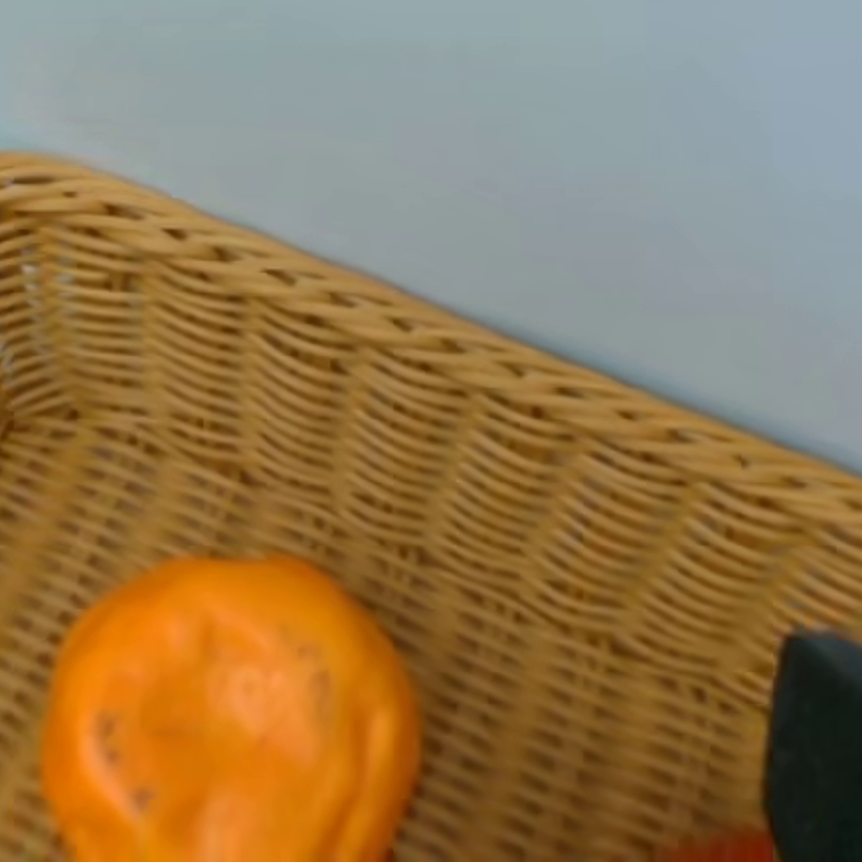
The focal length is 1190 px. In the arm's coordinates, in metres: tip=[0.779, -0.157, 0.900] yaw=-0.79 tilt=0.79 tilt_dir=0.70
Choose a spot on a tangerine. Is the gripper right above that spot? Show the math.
Tangerine: at (228, 712)
Spot straight below the gripper: (251, 784)
Gap right in the image ≈ -0.004 m
Gap up in the image ≈ 0.013 m
Image right, in the arm's axes = (cos(yaw), sin(yaw)) = (cos(-0.79), sin(-0.79)) = (0.704, -0.710)
Image up, in the arm's axes = (-sin(yaw), cos(yaw)) = (0.710, 0.704)
Move = gap right · image right + gap up · image up = -0.004 · (0.704, -0.710) + 0.013 · (0.710, 0.704) = (0.006, 0.012) m
Goal = tip + move = (0.779, -0.157) + (0.006, 0.012) = (0.785, -0.145) m
Length of the move = √(0.006² + 0.012²) = 0.013 m
Lined up (within 0.02 m)? 0.013 < 0.02, so yes
